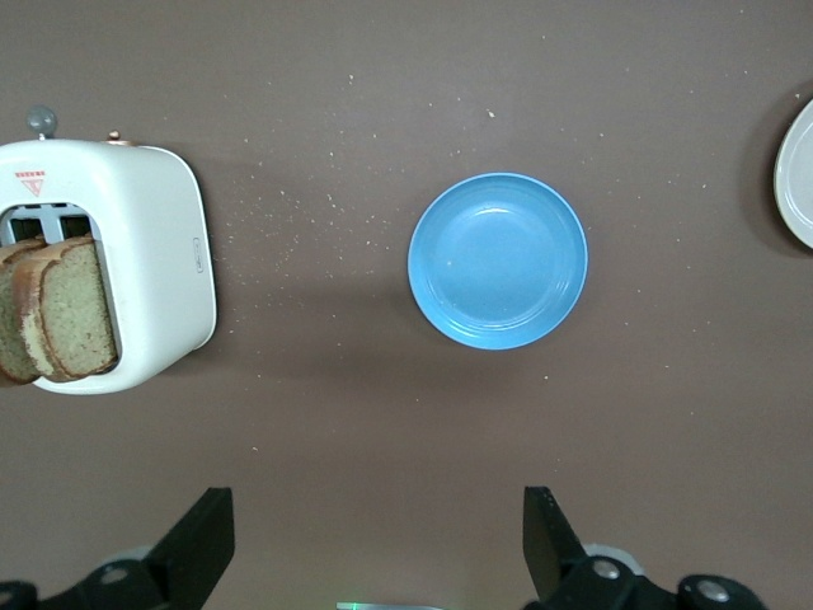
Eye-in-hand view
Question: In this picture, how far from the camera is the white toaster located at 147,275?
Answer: From where the picture was taken, the white toaster located at 147,275 is about 43 centimeters away.

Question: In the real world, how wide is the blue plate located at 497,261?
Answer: To fit around the blue plate located at 497,261, the fingers should spread 20 centimeters.

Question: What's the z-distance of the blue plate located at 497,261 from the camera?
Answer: The blue plate located at 497,261 has a depth from the camera of 56 centimeters.

